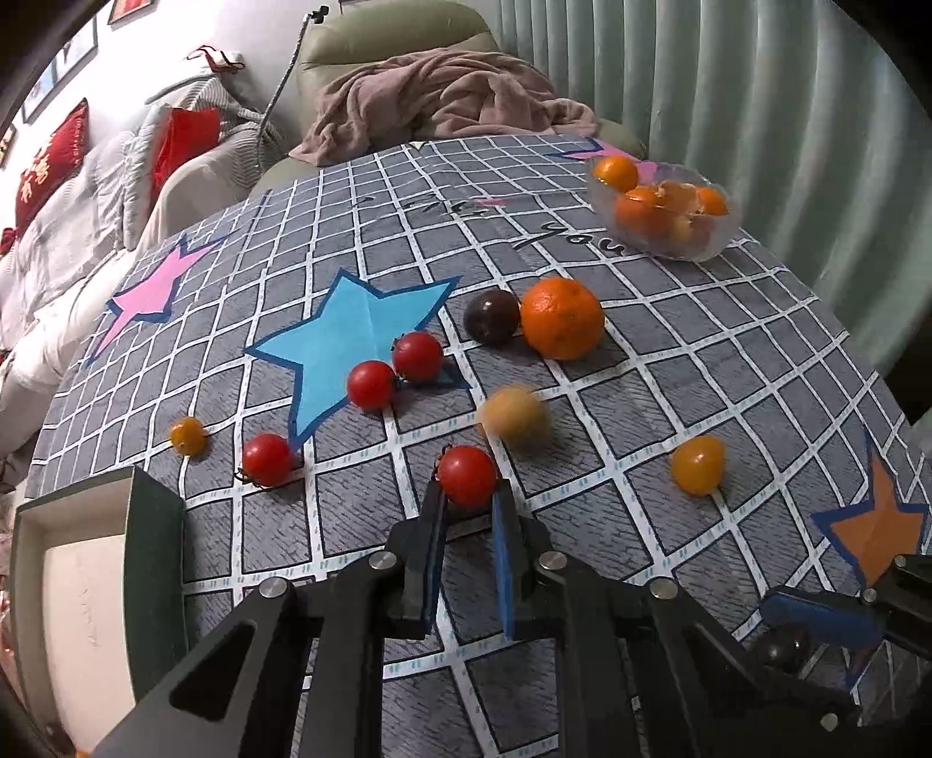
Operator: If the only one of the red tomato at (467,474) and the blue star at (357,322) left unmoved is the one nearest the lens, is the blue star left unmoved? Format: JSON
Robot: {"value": "no"}
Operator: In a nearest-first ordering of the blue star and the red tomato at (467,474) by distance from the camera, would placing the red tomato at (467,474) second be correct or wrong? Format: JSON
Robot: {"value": "wrong"}
